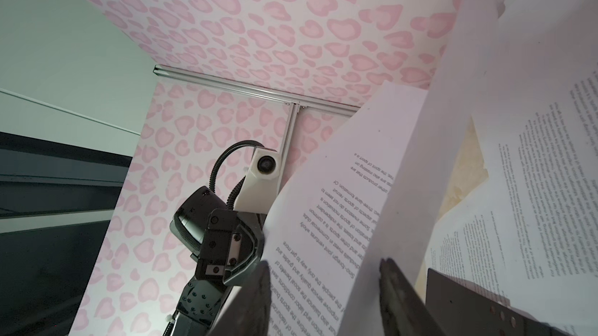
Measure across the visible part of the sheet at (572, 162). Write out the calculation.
Actual size ≈ 25.7 cm
Edge pixels: (572, 17), (572, 322)
Size in the image = 322 − 17 = 305 px
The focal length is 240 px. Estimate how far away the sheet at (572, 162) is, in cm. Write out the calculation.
Distance = focal length × actual size / size in the image = 240 × 25.7 / 305 = 20.2 cm
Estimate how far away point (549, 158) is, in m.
0.24
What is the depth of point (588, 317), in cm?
17.8
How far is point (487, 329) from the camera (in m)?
0.27
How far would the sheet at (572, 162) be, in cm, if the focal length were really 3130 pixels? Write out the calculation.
Distance = focal length × actual size / size in the image = 3130 × 25.7 / 305 = 263.7 cm
